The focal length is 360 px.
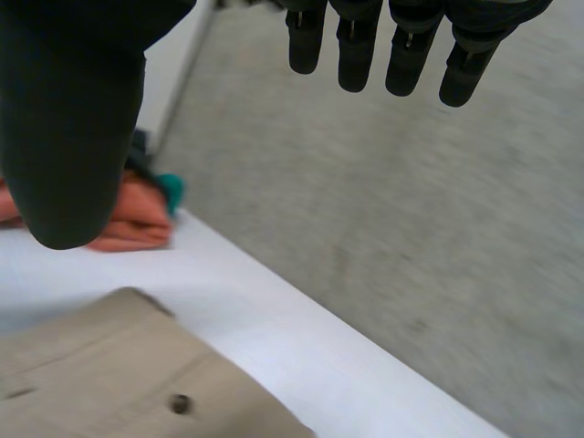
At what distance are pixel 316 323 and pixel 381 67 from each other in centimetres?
49.4

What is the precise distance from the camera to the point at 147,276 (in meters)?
0.520

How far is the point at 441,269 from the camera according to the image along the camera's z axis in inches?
24.30

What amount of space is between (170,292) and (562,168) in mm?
610

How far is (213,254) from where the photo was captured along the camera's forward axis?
28.36 inches

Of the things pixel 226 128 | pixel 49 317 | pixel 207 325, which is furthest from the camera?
pixel 226 128

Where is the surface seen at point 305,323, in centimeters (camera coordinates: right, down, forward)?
(2.8, 18.1, 60.7)

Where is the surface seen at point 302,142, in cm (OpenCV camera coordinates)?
(2.9, -15.5, 76.4)

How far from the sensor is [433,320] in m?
0.618

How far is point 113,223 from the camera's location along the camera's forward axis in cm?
54.6

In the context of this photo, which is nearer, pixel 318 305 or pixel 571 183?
pixel 571 183

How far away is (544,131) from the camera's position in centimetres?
55.3

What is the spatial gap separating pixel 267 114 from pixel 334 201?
0.847 ft

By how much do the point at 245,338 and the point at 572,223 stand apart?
50.8 cm

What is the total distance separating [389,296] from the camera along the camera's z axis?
0.658m

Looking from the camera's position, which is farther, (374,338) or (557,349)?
(374,338)

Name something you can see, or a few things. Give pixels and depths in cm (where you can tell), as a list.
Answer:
- folded trousers (109, 374)
- orange cloth (128, 220): 56.3 cm

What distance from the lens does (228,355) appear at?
431mm
